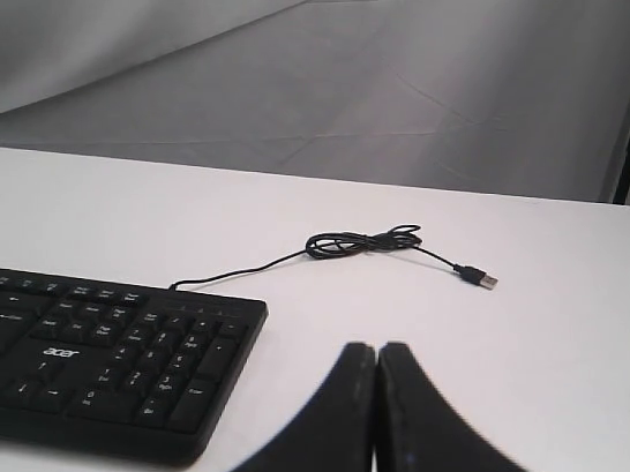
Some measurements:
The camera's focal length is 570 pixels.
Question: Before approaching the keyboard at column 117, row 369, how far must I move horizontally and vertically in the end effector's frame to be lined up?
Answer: Left by 15.7 centimetres; down by 12.0 centimetres.

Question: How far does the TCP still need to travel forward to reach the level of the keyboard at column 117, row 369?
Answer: 21.3 centimetres.

